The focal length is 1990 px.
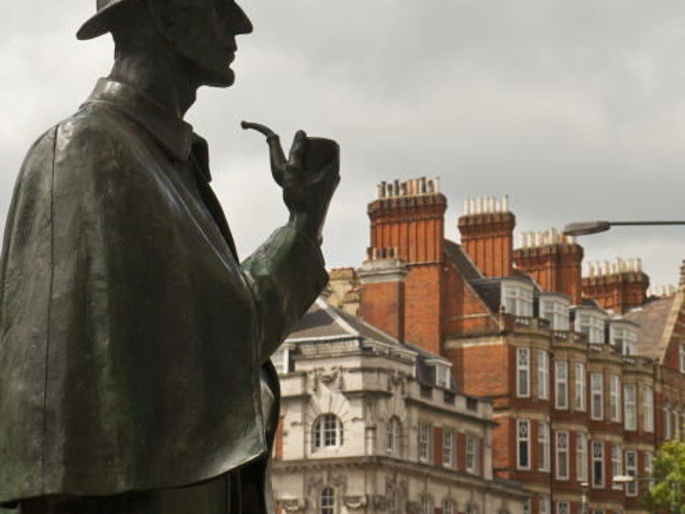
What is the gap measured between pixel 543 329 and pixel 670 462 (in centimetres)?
922

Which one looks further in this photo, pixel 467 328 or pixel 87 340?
pixel 467 328

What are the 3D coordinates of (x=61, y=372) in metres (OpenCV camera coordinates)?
(-0.70, 0.29, 5.05)

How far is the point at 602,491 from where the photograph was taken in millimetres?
79093

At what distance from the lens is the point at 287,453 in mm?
67049

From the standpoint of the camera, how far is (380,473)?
2596 inches

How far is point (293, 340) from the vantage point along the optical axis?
69.7 metres

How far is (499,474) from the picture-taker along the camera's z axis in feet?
249

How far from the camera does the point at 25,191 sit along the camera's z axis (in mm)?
5292

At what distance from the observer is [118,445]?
4986 millimetres

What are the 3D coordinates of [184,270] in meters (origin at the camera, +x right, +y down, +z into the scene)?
(-0.41, 0.03, 5.21)

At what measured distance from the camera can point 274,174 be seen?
5.75 metres

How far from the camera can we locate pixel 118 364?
504cm

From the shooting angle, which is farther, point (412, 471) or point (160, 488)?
point (412, 471)

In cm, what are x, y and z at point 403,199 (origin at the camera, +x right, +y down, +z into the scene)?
(242, -226, 7841)

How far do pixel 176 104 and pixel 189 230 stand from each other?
0.46m

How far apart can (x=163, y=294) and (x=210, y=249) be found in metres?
0.23

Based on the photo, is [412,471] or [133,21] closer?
[133,21]

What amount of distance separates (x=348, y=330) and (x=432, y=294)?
9.08 meters

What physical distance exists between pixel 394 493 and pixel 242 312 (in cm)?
6169

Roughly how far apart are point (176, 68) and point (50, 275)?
782 mm
